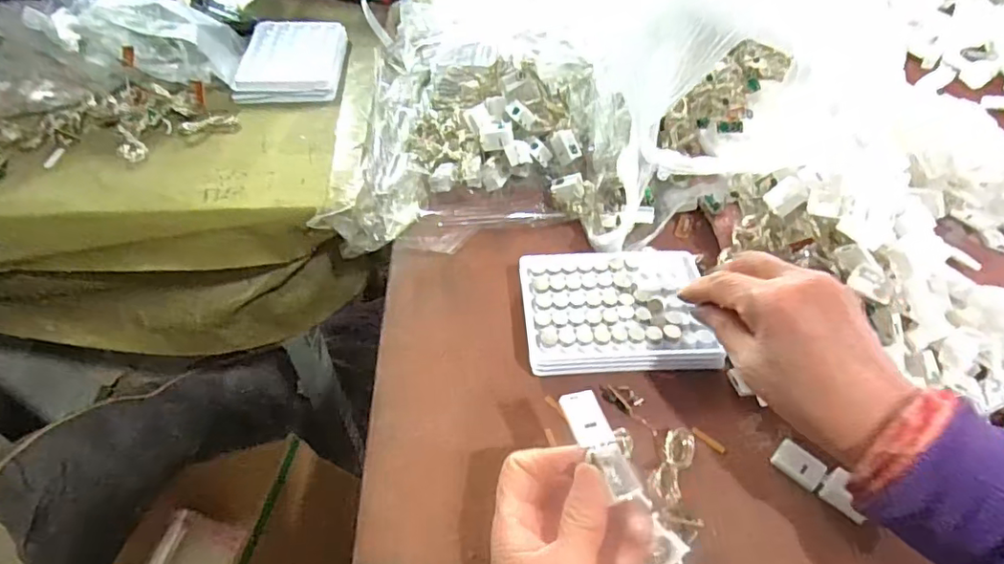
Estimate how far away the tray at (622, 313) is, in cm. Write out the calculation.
Edges: (528, 358), (725, 350)
Real size ≈ 13.9 cm
Size in pixels = √((725 - 528)² + (358 - 350)²) = 197 px
Focal length ≈ 570 px
Depth = focal length × real size / size in pixels = 570 × 13.9 / 197 = 40.2 cm
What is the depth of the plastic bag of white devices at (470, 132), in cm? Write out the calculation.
Edges: (333, 156), (626, 109)
Real size ≈ 26.2 cm
Size in pixels = √((626 - 333)² + (156 - 109)²) = 297 px
Depth = focal length × real size / size in pixels = 570 × 26.2 / 297 = 50.3 cm
